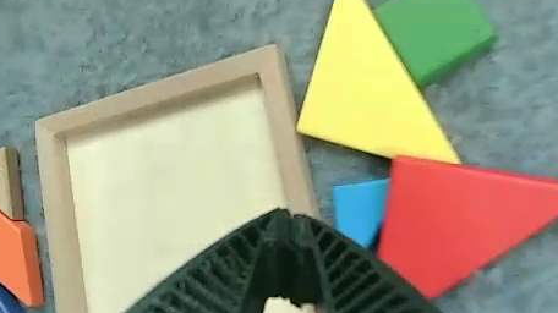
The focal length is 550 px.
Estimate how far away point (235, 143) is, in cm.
23.2
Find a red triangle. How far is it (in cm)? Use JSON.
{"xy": [455, 215], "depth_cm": 18.9}
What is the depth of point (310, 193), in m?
0.215
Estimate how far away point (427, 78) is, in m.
0.208
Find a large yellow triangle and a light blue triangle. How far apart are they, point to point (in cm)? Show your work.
Large yellow triangle: at (366, 105), depth ≈ 21.1 cm
Light blue triangle: at (360, 201), depth ≈ 20.6 cm
Difference in the image plane ≈ 3.6 cm
Depth difference = 21.1 - 20.6 = 0.5 cm
Straight-line distance = sqrt(difference in the image plane^2 + depth difference^2) = sqrt(3.6^2 + 0.5^2) = 3.6 cm
